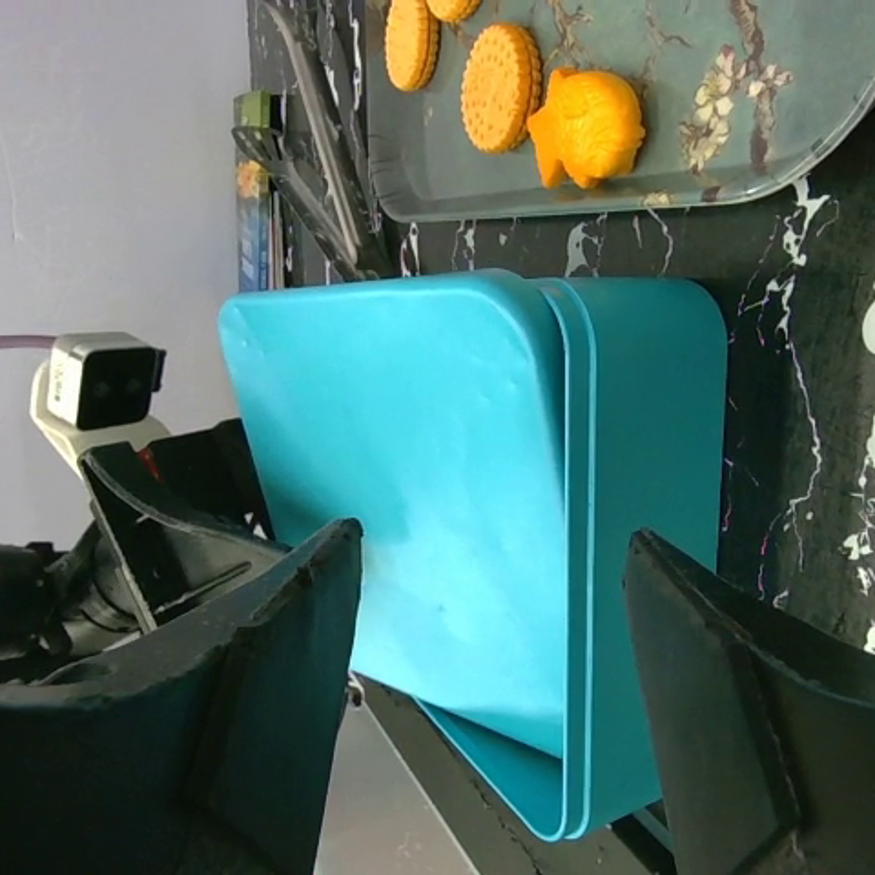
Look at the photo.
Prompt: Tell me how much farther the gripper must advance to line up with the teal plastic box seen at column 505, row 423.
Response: Approx. 2.3 inches.

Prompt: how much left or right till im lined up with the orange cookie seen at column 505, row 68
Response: 0.3 inches right.

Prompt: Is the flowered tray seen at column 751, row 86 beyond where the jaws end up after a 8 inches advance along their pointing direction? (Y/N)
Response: N.

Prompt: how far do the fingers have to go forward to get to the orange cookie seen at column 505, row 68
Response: Approx. 8.1 inches.

